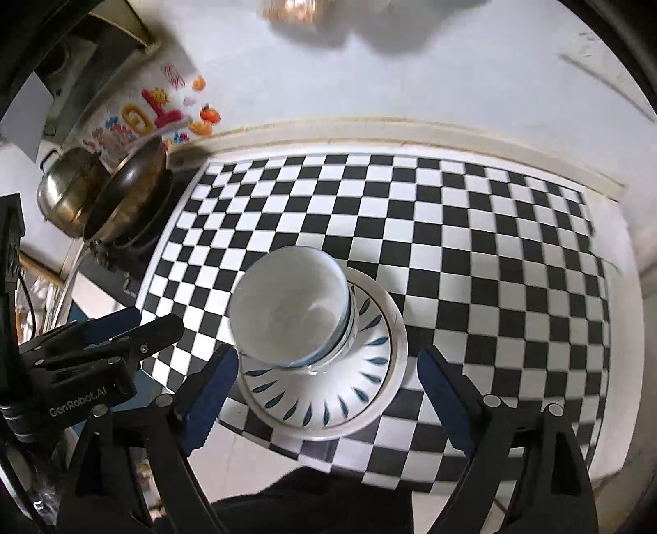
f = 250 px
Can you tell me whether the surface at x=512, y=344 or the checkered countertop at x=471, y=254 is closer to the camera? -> the surface at x=512, y=344
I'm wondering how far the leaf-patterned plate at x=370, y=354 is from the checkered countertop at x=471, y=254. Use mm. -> 189 millimeters
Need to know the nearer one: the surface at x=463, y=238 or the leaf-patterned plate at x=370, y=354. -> the leaf-patterned plate at x=370, y=354
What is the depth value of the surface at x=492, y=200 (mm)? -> 316 millimeters
